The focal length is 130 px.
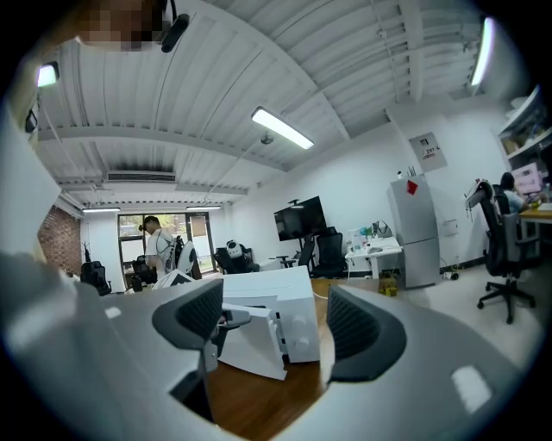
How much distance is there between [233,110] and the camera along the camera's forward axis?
169.0 centimetres

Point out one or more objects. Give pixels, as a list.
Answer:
- microwave (277, 332)

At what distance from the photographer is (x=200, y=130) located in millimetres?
1871

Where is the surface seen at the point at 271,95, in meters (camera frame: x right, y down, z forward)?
(-0.008, -1.700, 1.551)

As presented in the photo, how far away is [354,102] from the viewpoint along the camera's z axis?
1.69m

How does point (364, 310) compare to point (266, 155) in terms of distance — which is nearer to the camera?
point (364, 310)

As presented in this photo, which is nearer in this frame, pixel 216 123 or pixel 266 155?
pixel 216 123

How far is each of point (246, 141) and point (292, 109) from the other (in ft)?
3.58

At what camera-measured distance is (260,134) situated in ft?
7.64

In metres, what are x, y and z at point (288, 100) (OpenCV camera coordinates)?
(0.262, -1.725, 1.677)

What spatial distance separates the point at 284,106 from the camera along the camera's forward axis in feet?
5.81

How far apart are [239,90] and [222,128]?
762 millimetres

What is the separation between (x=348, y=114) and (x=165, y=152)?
3.64 metres

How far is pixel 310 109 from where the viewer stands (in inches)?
74.04

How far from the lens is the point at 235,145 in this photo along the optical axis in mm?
2488

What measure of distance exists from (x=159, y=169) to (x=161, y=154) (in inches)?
21.90

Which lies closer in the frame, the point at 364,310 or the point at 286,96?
the point at 364,310

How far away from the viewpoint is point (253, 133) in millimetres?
2280
